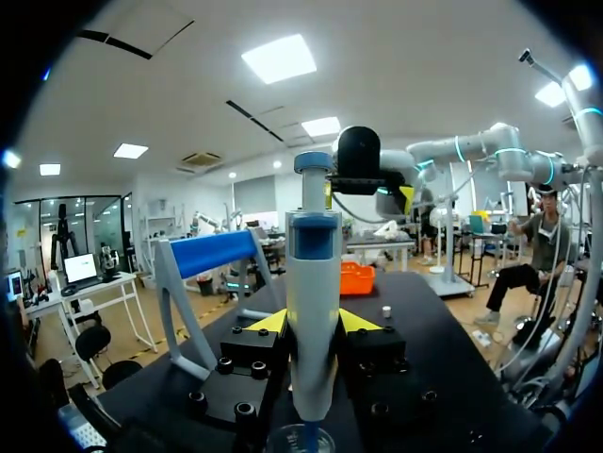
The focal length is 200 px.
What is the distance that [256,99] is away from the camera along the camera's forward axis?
2040 mm

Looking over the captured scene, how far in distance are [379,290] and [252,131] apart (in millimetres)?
3253

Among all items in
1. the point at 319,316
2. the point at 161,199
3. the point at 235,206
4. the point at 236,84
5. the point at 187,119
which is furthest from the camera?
the point at 235,206

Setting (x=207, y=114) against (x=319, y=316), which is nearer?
(x=319, y=316)

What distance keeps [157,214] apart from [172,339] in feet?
15.577

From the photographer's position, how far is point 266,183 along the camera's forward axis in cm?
598.9

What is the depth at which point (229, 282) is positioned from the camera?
110.67 inches

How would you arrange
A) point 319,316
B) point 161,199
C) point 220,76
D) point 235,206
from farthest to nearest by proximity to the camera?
point 235,206, point 161,199, point 220,76, point 319,316

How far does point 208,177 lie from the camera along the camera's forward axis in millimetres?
4914

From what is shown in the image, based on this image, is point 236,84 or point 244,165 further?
point 244,165

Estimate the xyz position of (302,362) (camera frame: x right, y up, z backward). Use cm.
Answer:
(-0.5, -6.7, -9.1)

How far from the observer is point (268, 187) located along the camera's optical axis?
5980 mm

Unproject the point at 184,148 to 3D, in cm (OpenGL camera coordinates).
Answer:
(-236.7, 163.0, -291.4)

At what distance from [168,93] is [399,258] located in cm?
469.9

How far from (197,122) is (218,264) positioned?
2904 millimetres

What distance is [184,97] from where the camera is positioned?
1.552 m

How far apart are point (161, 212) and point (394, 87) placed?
16.850ft

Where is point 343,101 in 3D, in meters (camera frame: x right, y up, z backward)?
(0.443, 1.870, -2.301)

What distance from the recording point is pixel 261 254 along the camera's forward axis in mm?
531

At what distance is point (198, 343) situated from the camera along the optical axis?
253 millimetres

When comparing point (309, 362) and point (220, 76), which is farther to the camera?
point (220, 76)

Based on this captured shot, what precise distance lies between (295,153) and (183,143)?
7.893 ft

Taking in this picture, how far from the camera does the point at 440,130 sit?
2.948 metres
